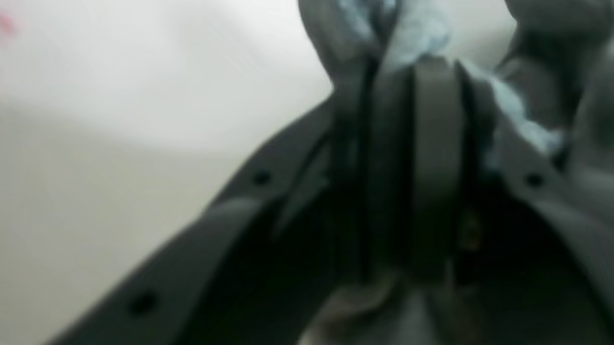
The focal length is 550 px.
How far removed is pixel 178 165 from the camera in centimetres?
29.4

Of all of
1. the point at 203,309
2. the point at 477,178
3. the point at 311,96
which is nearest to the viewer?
the point at 203,309

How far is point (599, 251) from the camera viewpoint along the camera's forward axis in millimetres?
67

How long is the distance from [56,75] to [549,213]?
1.018ft

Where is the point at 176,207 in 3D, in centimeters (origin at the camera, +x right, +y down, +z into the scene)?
(-6.2, 1.6, 28.7)

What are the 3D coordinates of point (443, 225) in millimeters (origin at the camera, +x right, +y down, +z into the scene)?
(24, 9, 94)

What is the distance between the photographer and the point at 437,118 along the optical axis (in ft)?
0.313

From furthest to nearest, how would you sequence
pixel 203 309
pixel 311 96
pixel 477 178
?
pixel 311 96 → pixel 477 178 → pixel 203 309

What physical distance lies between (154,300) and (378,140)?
0.160ft

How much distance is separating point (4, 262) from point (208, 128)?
115 mm

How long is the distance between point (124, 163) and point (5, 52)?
0.351 ft

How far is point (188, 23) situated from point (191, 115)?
58mm

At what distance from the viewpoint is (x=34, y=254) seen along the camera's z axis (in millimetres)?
296

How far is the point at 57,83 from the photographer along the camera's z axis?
0.325 m

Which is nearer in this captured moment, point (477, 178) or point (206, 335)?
point (206, 335)

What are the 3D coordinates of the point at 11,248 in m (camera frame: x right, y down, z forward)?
(-0.141, 0.036, 0.300)

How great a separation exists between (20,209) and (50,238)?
0.024m

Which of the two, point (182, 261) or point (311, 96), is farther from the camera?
point (311, 96)

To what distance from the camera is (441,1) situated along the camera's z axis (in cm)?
29.0

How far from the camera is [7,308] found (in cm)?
29.1

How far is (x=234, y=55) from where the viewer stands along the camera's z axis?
30.7 cm

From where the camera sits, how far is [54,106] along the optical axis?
0.320 m
